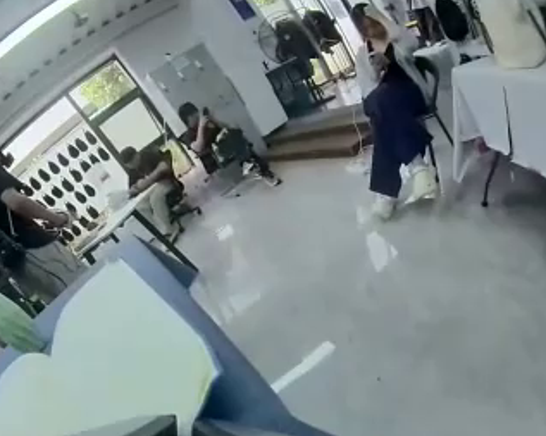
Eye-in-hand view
How far does the camera sit from point column 190, row 230, in m? 3.13 m.
How far does the camera sit from point column 114, row 140, in m? 3.69 m.
How far does the camera sit from point column 340, row 164, in m? 2.68 m.
How far does the camera sit from point column 12, row 130, in m? 2.72 m.
